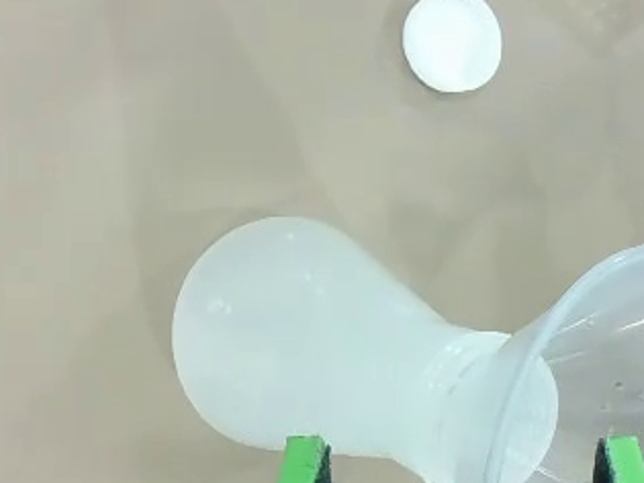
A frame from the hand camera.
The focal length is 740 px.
the point at (579, 363) depth estimate (mm): 178
the point at (166, 29) distance from lens (mm): 316
straight-line distance the point at (201, 363) to the point at (409, 160) (mm): 143
real distance the point at (585, 365) to the point at (264, 48) (mm): 220
the point at (585, 365)/the point at (264, 48) closer to camera: point at (585, 365)
the point at (217, 209) depth value (mm): 329
the point at (579, 363)–the point at (217, 209) distance (mm): 193
